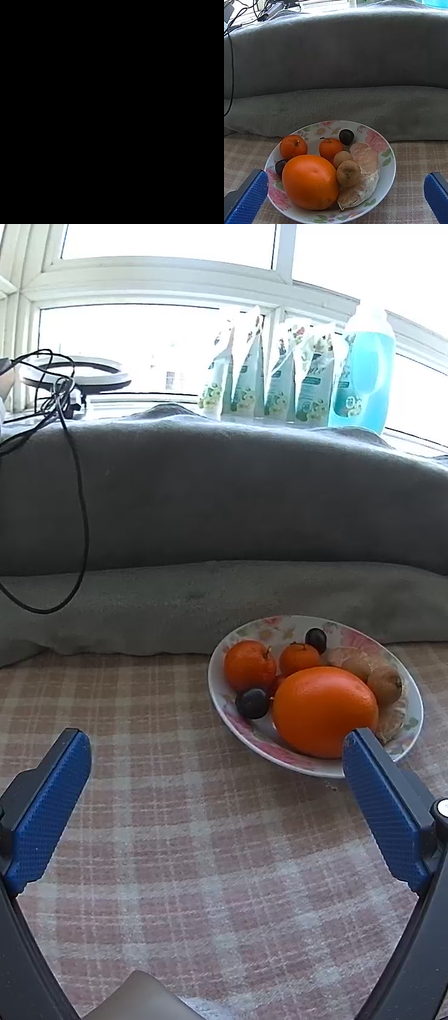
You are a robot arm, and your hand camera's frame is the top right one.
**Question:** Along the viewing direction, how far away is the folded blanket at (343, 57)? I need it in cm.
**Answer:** Approximately 30.3 centimeters.

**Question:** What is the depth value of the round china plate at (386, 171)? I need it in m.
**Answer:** Approximately 0.234 meters.

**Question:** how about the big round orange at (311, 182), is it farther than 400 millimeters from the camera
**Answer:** No.

